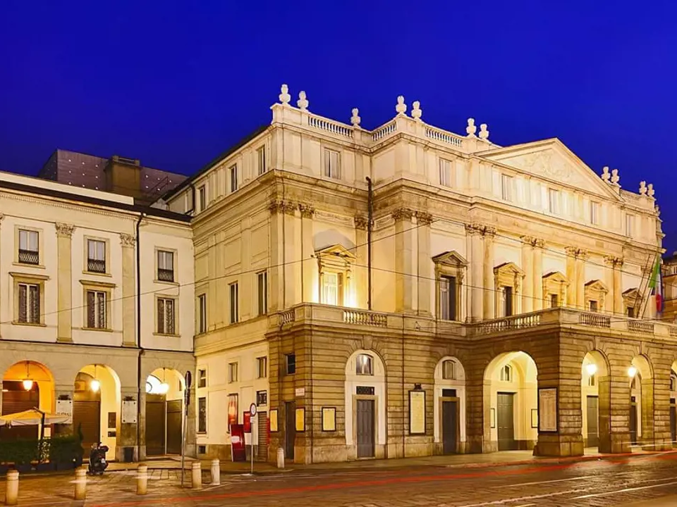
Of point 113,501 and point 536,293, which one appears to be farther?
point 536,293

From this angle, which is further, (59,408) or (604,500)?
(59,408)

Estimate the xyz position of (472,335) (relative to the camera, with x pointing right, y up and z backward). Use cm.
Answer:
(682, -419, -4694)

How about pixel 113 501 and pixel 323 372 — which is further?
pixel 323 372

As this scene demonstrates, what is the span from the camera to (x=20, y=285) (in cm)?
4422

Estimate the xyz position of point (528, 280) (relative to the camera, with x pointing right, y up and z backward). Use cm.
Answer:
(1044, -149, -5061)

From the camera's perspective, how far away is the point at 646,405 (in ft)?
156

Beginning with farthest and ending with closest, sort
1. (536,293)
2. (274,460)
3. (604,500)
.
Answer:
1. (536,293)
2. (274,460)
3. (604,500)

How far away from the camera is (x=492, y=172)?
49.7 metres

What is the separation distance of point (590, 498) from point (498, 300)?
27.6 metres

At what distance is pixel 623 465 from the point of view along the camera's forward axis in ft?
116

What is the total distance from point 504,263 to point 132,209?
66.1 feet

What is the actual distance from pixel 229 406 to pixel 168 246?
9779 mm

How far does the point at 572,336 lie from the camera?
42616mm

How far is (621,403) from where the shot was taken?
4445cm

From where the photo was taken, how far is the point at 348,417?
41.5 metres

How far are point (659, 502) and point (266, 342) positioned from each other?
2549cm

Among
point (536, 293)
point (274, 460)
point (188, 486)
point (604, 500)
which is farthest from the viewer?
point (536, 293)

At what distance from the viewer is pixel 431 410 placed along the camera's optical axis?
44.7 m

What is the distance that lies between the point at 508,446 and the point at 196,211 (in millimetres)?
21198

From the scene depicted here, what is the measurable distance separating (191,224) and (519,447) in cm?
2139

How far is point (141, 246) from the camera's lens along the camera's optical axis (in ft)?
158

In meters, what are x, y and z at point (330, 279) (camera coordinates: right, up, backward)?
(-0.40, -1.27, -45.29)
